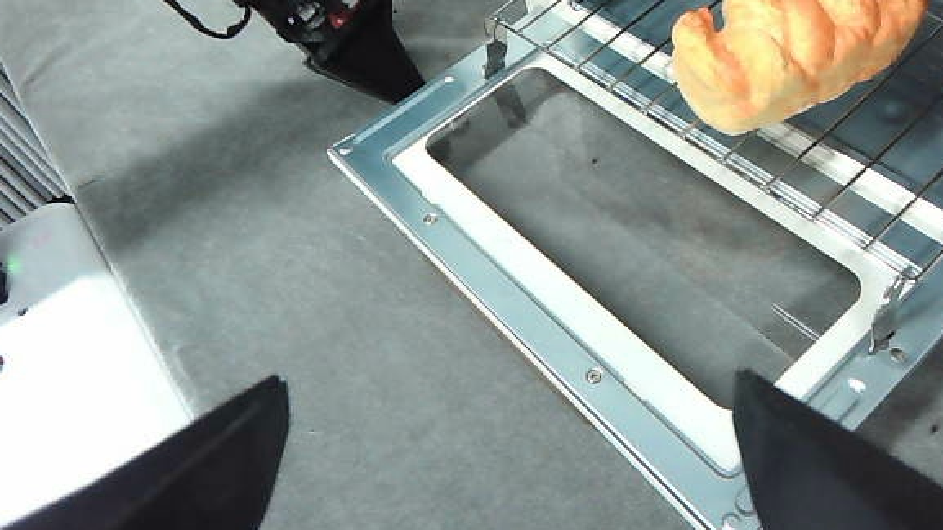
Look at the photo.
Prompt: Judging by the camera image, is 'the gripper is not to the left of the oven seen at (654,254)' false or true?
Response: False

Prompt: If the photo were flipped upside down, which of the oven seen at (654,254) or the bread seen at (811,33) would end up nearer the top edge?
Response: The oven

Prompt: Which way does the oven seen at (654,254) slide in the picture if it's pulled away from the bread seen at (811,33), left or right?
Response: Left

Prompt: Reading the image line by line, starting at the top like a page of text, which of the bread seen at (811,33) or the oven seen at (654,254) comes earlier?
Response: The bread

